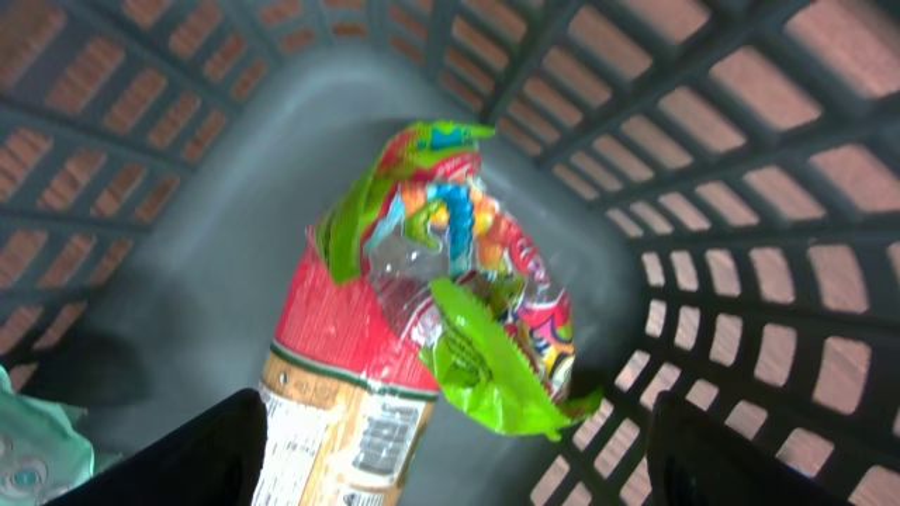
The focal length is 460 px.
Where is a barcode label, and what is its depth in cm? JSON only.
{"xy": [391, 413], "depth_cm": 21.7}
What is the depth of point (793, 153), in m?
0.122
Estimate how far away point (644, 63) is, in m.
0.128
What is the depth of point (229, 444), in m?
0.081
